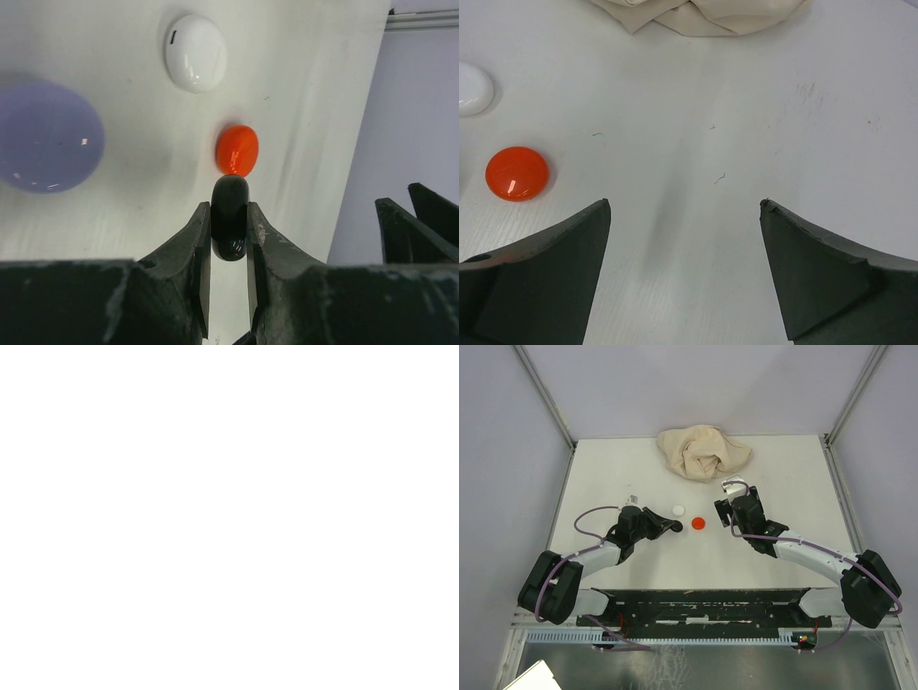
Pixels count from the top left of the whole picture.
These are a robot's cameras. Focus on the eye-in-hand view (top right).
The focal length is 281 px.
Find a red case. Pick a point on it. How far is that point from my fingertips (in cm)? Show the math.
Where the fingertips would meet: pixel (684, 205), depth ≈ 14.9 cm
Red case: pixel (517, 173), depth ≈ 23.5 cm
Forward = object depth - fingertip depth = 23.5 - 14.9 = 8.6 cm
Right of the fingertips ≈ -14.3 cm
Down from the fingertips ≈ -1.7 cm
Straight-line distance = √(forward² + right² + down²) = √(8.6² + (-14.3)² + (-1.7)²) = 16.8 cm
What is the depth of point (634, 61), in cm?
30.7
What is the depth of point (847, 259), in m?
0.072
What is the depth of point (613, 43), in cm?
30.5
